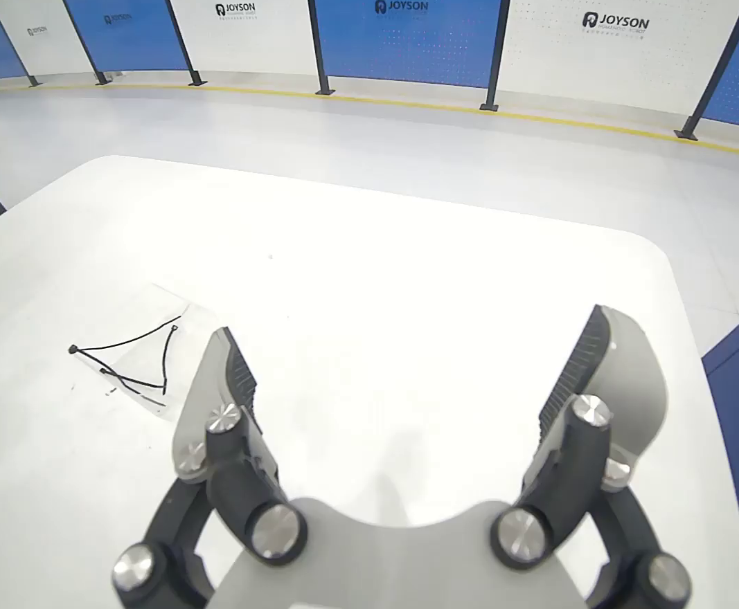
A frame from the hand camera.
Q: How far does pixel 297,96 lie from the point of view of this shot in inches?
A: 125.2
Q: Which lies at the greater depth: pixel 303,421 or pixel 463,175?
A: pixel 463,175
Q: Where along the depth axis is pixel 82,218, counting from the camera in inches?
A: 20.9
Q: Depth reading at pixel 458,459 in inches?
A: 9.8
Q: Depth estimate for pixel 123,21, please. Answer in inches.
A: 117.6
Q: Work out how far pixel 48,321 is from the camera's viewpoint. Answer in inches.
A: 14.9
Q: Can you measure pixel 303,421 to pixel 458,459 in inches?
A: 5.2
